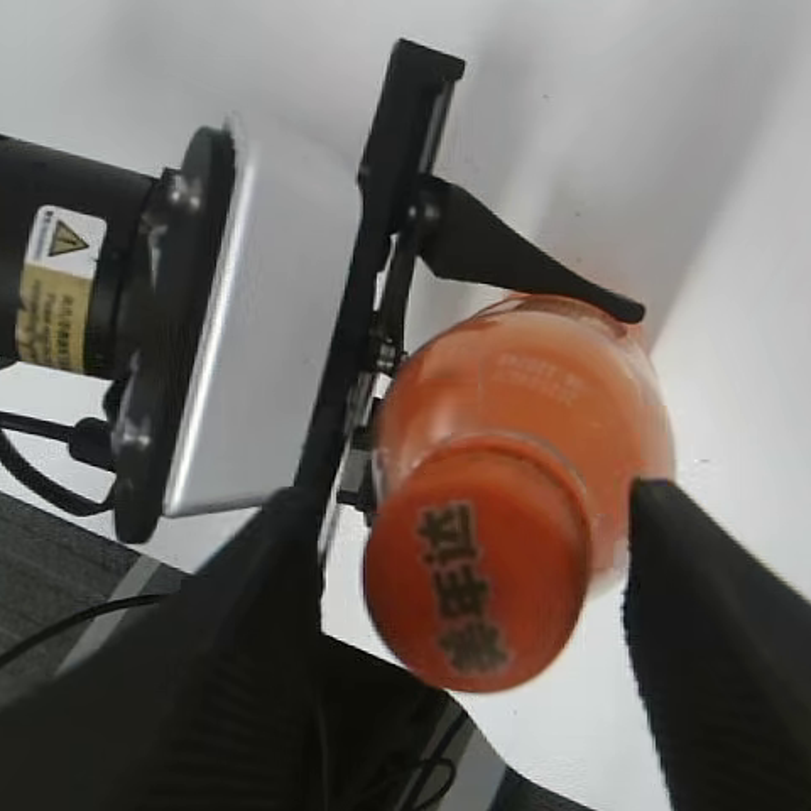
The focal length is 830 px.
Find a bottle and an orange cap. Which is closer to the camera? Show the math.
Bottle: pixel (539, 404), depth ≈ 13.5 cm
Orange cap: pixel (475, 553), depth ≈ 10.1 cm
Depths: 10.1 < 13.5
Closer to the camera: orange cap
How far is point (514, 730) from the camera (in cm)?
37.3
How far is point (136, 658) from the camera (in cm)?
7.7
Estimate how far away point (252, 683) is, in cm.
9.0
